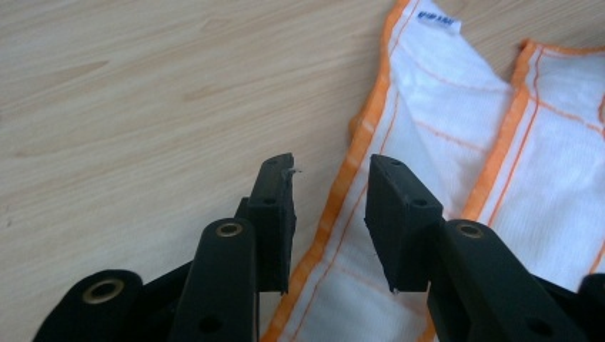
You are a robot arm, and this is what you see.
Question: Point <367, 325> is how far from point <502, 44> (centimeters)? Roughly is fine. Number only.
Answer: 20

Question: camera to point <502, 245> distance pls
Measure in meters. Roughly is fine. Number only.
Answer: 0.06

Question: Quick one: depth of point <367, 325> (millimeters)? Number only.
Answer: 125

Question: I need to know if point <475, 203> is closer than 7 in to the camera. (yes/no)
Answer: Yes.

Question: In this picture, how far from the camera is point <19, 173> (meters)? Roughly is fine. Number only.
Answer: 0.16

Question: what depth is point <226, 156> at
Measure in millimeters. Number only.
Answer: 164

